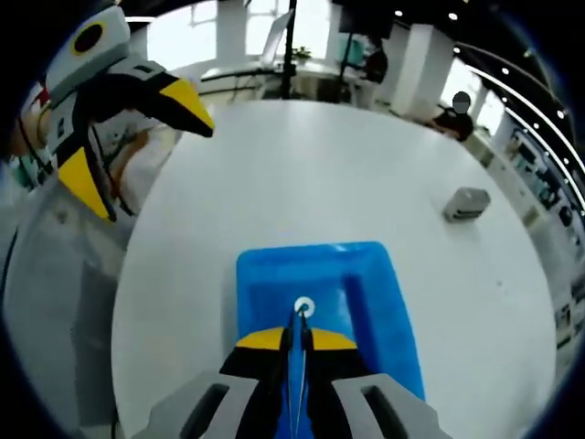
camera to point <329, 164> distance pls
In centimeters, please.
About 31.2cm
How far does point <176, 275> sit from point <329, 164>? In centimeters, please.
About 28.1cm
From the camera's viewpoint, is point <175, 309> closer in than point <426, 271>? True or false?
True
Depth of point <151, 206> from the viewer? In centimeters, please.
About 22.7cm
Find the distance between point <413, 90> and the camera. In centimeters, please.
About 224.0cm
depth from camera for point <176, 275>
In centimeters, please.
About 17.6cm
